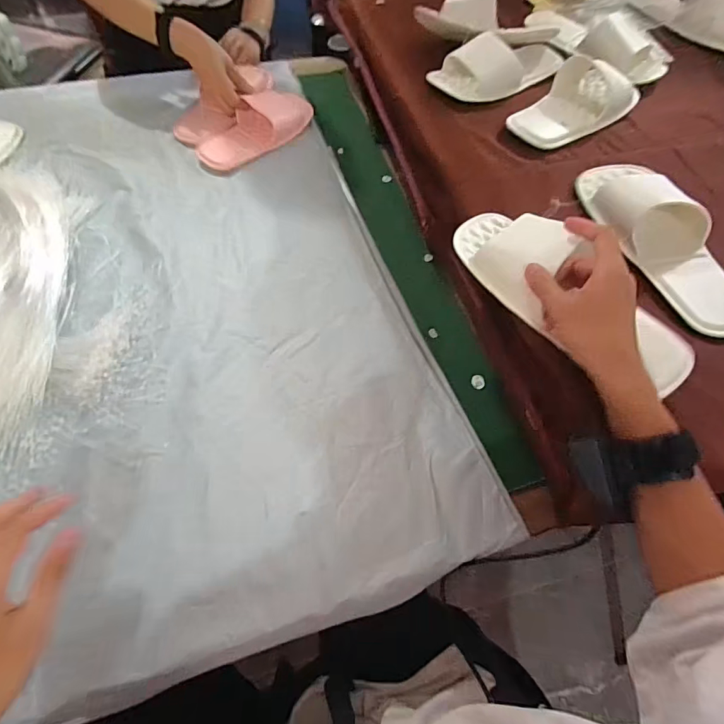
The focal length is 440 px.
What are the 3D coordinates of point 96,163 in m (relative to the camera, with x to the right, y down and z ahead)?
(-0.424, -0.318, 0.708)

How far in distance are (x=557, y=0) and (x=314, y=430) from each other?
3.208ft

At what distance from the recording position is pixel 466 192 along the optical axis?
59.8cm

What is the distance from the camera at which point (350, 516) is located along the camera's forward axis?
46.3 cm

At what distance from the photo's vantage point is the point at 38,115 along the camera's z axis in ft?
2.492

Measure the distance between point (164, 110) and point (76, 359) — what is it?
1.727 ft

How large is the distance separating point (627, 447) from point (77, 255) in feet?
2.214

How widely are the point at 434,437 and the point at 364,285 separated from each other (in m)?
0.232

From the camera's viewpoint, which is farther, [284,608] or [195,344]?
[195,344]

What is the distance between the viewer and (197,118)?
760 mm

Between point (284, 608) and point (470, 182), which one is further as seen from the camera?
point (470, 182)

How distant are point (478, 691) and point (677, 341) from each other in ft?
1.361

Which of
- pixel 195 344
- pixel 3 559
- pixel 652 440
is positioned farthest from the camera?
pixel 195 344

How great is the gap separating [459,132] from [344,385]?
41.3 centimetres

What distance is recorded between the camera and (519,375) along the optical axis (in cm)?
51.3

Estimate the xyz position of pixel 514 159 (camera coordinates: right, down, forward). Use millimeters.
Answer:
(211, -281, 613)

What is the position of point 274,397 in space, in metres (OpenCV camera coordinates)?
(-0.103, 0.042, 0.522)

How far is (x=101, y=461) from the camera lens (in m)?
0.472

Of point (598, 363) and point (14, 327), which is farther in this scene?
point (14, 327)

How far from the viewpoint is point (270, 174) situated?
2.347ft

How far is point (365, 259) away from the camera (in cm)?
63.0

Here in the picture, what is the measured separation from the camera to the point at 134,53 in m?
0.960

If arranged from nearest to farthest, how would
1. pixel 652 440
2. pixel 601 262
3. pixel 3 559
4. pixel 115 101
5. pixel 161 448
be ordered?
pixel 3 559 < pixel 652 440 < pixel 601 262 < pixel 161 448 < pixel 115 101
